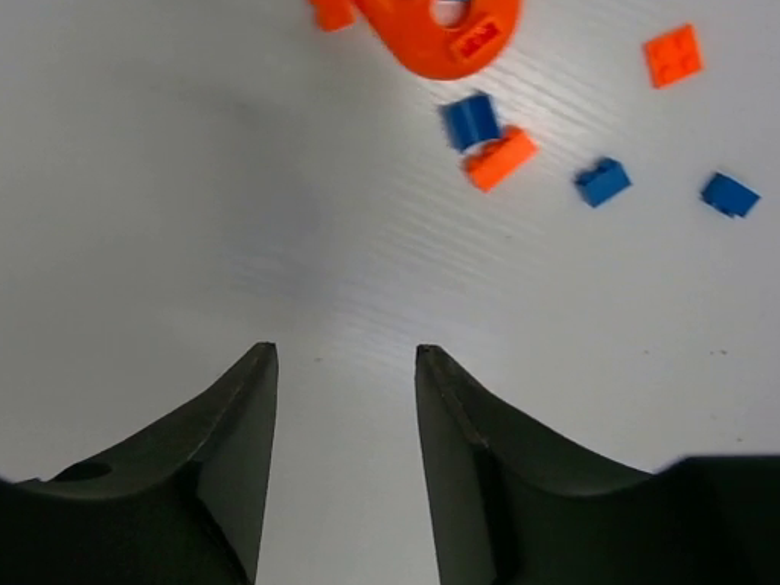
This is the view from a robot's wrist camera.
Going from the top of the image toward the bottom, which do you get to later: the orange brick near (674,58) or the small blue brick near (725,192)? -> the small blue brick
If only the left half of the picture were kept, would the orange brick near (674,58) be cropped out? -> yes
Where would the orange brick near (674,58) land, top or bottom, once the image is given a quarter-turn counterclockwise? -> top
